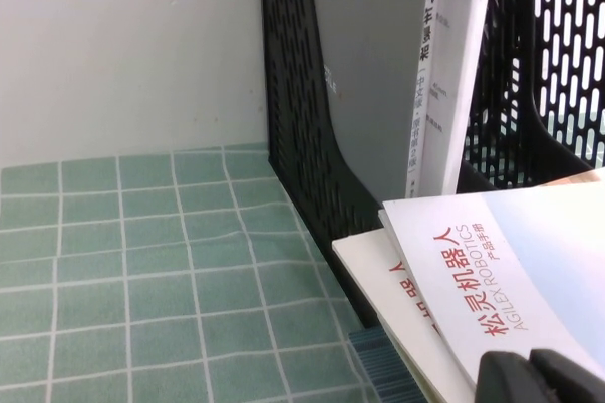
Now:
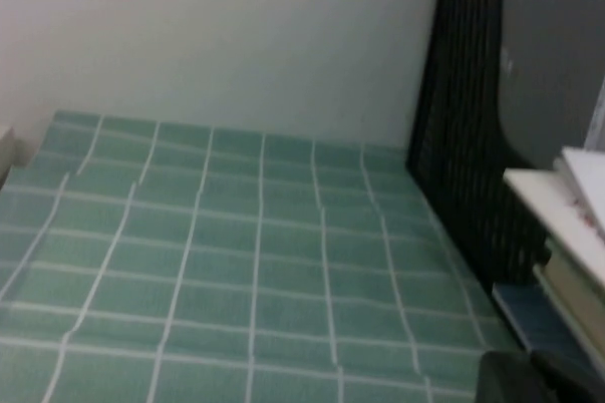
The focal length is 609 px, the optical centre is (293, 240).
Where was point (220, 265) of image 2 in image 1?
[89, 348]
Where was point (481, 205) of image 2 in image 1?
[337, 220]
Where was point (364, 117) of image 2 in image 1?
[218, 119]
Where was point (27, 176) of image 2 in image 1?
out of view
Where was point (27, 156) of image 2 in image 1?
out of view
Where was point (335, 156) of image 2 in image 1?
[196, 168]
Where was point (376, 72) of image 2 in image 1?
[218, 75]
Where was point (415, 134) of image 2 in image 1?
[271, 132]
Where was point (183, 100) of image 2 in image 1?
[18, 144]
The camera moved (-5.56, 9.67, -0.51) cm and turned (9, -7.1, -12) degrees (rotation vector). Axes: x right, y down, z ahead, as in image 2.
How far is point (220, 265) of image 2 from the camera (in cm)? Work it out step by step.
Match in image 1: (89, 348)
Lens distortion: small
Corrected for the turn = (89, 348) rotated by (-9, 7.1, 12) degrees = (136, 406)
Parallax in y = 406 - 265 = 141 px
Pixels from centre = 406 - 240 = 166 px
Depth = (focal length * move down - pixels from centre * move ahead) / parallax = (609 * 9.67 - 166 * (-0.51)) / 141 = (5889.03 - (-84.66)) / 141 = 5973.69 / 141 = 42.4 cm
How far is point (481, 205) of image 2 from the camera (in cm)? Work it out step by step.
Match in image 1: (337, 220)
Lens distortion: small
Corrected for the turn = (337, 220) rotated by (-9, 7.1, 12) degrees = (407, 334)
Parallax in y = 334 - 205 = 129 px
Pixels from centre = 334 - 240 = 94 px
Depth = (focal length * move down - pixels from centre * move ahead) / parallax = (609 * 9.67 - 94 * (-0.51)) / 129 = (5889.03 - (-47.94)) / 129 = 5936.97 / 129 = 46.0 cm
